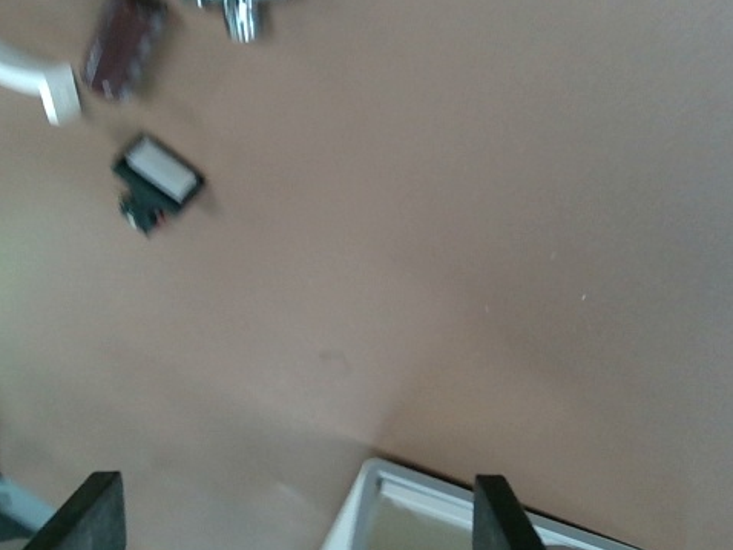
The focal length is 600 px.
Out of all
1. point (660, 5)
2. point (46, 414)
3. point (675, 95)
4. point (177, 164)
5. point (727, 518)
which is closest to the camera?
point (660, 5)

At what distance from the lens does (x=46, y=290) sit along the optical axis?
48.0cm

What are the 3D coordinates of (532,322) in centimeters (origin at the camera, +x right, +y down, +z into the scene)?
(10.8, 3.1, 39.3)

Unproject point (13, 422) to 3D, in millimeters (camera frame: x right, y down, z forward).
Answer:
(-381, 159, 616)

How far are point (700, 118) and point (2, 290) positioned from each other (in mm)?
522

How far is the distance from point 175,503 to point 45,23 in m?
0.49

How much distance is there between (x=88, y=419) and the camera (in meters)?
0.58

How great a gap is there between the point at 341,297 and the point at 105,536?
0.944ft

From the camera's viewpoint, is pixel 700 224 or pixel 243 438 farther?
pixel 243 438

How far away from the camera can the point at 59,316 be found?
496mm

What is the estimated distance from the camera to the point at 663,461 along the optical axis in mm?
441

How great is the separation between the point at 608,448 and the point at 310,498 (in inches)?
10.96

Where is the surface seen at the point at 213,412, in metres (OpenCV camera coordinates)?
(-0.137, 0.124, 0.526)

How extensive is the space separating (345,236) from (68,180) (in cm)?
20.2

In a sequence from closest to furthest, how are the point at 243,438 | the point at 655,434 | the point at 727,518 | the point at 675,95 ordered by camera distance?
the point at 675,95 → the point at 655,434 → the point at 727,518 → the point at 243,438

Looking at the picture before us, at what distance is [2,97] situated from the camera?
1.243 ft

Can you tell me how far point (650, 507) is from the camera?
1.551 ft

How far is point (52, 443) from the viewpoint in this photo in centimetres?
62.2

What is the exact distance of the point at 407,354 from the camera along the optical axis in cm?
43.4

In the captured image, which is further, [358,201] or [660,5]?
[358,201]

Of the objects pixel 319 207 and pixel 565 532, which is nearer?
pixel 319 207

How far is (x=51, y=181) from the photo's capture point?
0.41 m

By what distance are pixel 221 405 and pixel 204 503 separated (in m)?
0.17
